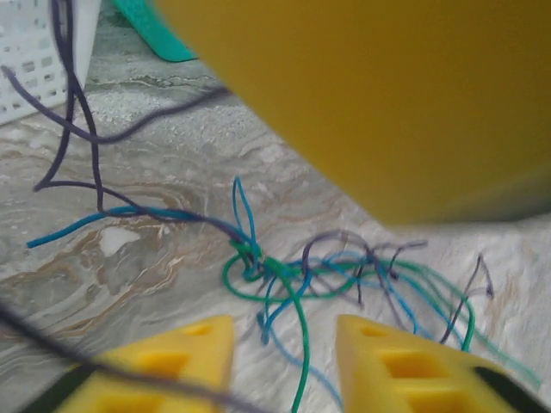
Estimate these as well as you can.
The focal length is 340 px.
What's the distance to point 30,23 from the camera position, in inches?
About 6.8 inches
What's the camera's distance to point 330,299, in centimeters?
About 21.4 centimeters
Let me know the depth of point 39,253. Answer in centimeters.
About 18.3 centimeters
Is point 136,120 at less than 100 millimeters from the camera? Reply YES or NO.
NO
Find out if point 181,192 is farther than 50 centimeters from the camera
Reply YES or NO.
NO
